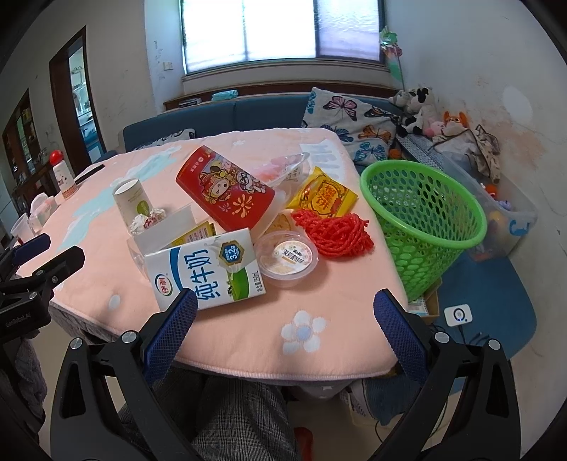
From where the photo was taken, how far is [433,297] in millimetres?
412

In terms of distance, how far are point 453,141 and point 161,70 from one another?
218.3 centimetres

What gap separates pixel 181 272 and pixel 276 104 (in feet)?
4.46

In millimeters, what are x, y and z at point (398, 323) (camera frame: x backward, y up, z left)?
(-78, -40, -49)

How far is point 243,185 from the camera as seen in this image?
22.8 cm

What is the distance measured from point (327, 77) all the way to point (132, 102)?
1761 mm

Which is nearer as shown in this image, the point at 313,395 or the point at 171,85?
the point at 313,395

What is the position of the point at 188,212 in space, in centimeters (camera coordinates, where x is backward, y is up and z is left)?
(-29.6, 2.4, 14.1)

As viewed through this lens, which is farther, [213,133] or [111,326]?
[213,133]

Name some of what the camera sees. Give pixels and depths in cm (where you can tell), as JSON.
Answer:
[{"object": "small sealed cup", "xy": [288, 257], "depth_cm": 22.8}, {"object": "butterfly cushion", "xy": [354, 121], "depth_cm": 114.4}, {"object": "clear storage bin", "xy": [503, 213]}, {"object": "red can", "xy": [227, 190], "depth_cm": 22.1}, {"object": "milk carton", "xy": [206, 268], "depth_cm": 18.6}, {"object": "yellow snack pack", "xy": [324, 195], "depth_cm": 30.8}]

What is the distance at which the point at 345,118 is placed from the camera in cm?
114.7

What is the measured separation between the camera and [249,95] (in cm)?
142.3

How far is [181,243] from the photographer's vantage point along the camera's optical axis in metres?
0.25

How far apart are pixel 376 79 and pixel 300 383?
7.493ft

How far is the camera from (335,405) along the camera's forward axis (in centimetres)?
48.1

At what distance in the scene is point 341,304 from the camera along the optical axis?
210 millimetres

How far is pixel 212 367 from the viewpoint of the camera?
0.543 ft

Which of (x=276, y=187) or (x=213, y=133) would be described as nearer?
(x=276, y=187)
